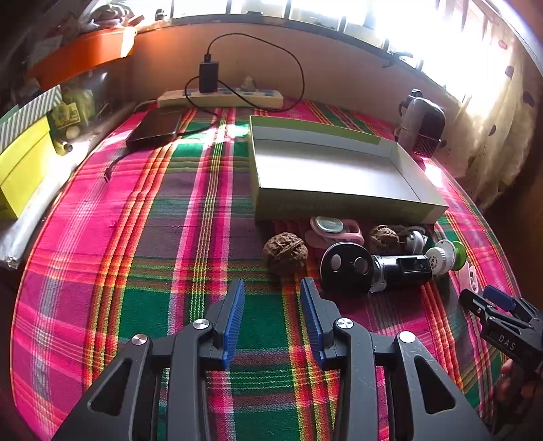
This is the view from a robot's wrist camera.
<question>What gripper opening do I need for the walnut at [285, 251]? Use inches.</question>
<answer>1.1 inches</answer>
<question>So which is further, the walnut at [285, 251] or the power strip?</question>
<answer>The power strip</answer>
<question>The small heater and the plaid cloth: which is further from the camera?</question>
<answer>The small heater</answer>
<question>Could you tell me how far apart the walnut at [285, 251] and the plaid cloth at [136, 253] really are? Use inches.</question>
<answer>4.5 inches</answer>
